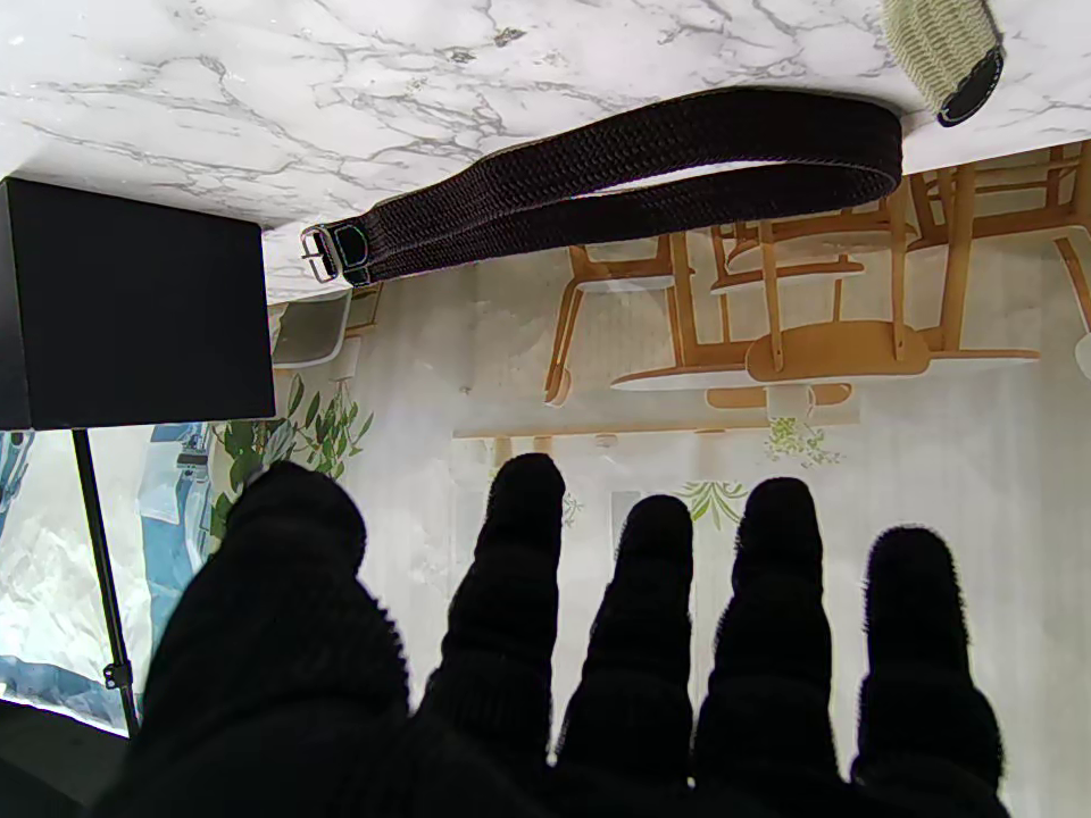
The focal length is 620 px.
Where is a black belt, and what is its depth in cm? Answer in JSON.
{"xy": [515, 206], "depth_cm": 36.6}
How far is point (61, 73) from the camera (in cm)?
24.8
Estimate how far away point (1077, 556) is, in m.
0.564
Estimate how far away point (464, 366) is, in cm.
81.8
